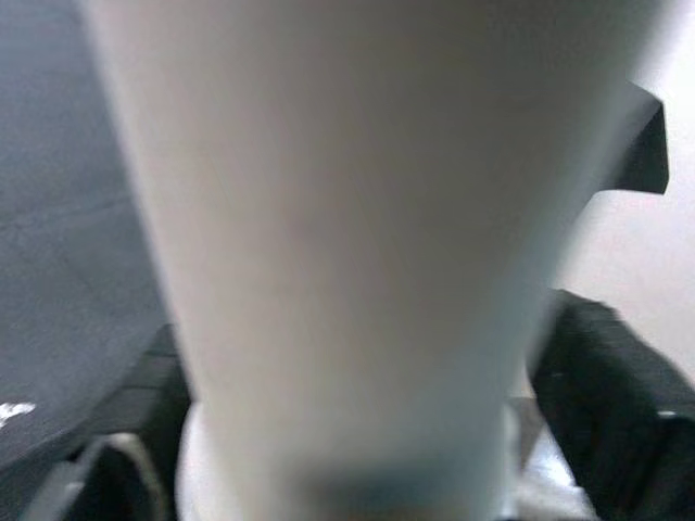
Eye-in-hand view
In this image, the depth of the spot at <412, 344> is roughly 52 mm.
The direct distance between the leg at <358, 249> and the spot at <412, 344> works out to 14 mm.
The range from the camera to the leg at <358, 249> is 46 mm.
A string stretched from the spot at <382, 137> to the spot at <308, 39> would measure 11 mm.
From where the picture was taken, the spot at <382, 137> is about 41 mm away.
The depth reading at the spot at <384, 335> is 51 mm.
